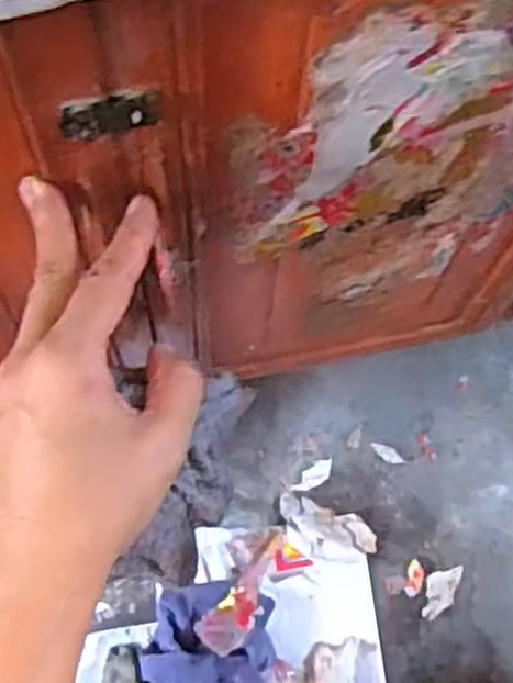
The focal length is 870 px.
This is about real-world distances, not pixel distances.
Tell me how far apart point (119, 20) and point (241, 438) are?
0.617 m

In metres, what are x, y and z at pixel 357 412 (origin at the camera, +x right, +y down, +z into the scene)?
(0.109, 0.077, 0.935)

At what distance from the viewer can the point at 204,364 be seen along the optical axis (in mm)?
681

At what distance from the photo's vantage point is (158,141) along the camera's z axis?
1.268 ft

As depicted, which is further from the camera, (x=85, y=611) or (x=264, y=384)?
(x=264, y=384)

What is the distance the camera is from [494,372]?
94.5cm

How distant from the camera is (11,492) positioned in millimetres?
334

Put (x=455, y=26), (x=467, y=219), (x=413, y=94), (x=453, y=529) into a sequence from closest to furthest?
(x=455, y=26)
(x=413, y=94)
(x=467, y=219)
(x=453, y=529)

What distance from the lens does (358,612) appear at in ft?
2.773

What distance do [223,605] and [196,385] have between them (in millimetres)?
494

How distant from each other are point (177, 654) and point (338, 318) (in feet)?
1.156

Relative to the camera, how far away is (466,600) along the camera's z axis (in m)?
0.858

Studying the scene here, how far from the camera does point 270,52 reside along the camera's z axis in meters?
0.354

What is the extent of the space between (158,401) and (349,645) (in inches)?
22.22

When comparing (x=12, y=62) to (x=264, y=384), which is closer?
(x=12, y=62)

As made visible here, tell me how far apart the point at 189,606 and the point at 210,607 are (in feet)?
0.065

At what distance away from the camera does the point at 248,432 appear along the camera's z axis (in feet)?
2.922

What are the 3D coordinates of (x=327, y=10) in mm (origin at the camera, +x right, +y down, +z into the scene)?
(28, -128, 338)

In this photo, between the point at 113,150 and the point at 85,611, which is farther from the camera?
the point at 113,150

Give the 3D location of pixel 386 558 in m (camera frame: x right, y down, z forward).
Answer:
(0.131, 0.219, 0.871)

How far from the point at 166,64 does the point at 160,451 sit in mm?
152

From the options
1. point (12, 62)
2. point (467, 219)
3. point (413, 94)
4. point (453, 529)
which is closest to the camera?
point (12, 62)

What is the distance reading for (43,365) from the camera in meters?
0.336
